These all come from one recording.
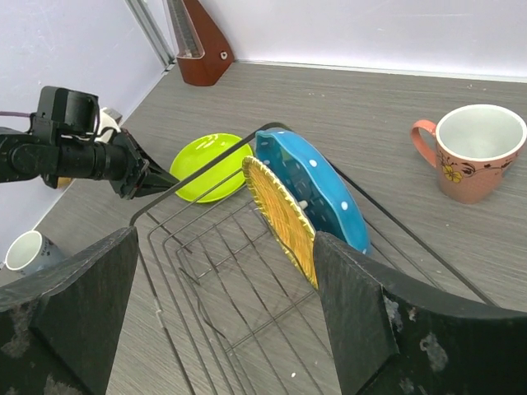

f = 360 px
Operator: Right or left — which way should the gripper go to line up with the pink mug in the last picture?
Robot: right
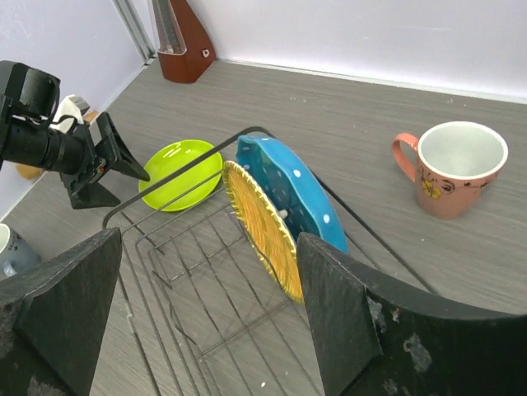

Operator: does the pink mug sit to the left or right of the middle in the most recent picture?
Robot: right
